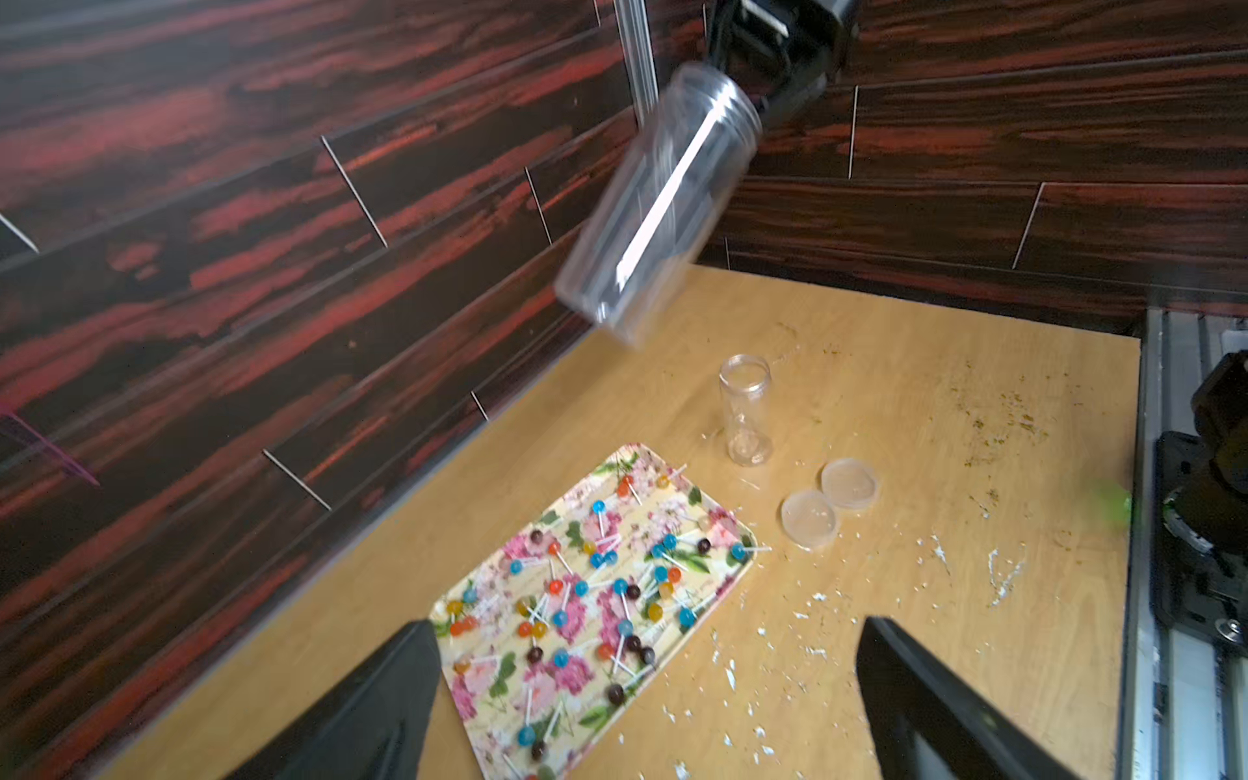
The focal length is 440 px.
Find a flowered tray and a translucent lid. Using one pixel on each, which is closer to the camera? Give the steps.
Flowered tray: at (535, 702), depth ≈ 38.1 cm
Translucent lid: at (847, 480), depth ≈ 46.8 cm
Compare the depths: 38.1 < 46.8
Answer: flowered tray
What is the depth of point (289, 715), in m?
0.425
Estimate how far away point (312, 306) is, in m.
0.471
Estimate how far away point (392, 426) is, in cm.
57.3
